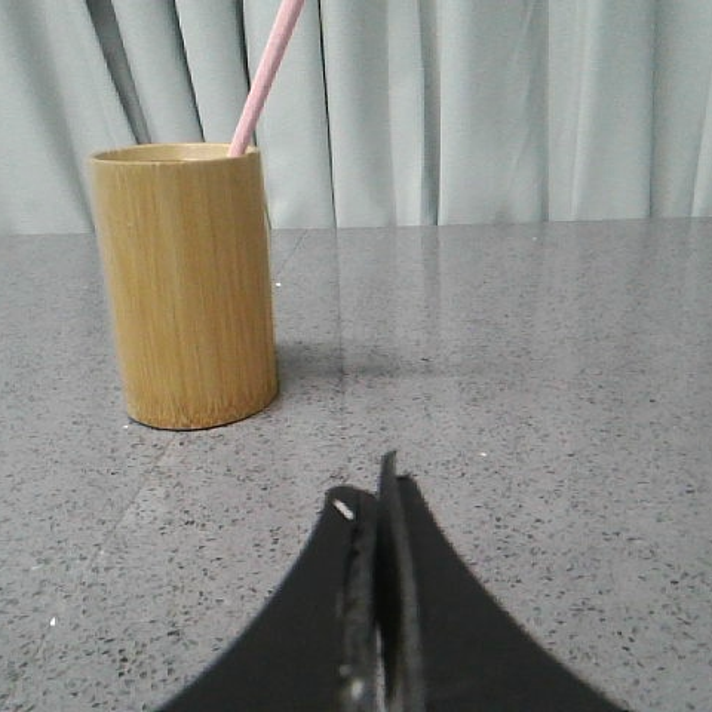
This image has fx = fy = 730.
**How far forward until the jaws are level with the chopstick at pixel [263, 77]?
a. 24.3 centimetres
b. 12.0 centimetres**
a

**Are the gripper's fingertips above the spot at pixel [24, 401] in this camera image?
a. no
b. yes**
a

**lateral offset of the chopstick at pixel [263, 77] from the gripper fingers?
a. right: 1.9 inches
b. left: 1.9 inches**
b

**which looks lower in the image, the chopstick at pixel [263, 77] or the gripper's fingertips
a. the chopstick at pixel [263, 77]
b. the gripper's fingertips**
b

